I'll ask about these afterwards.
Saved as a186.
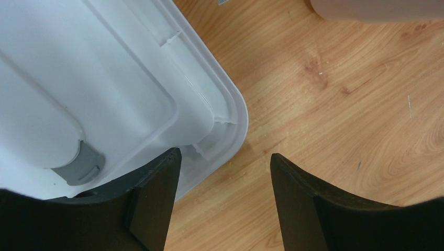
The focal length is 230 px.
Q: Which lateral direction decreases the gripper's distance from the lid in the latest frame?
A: left
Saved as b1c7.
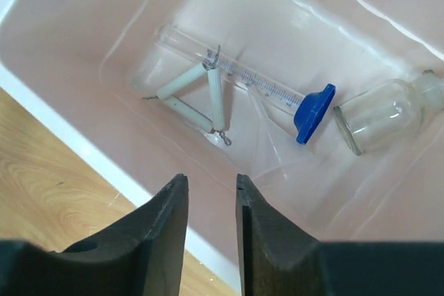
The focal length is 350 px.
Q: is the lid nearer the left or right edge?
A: right
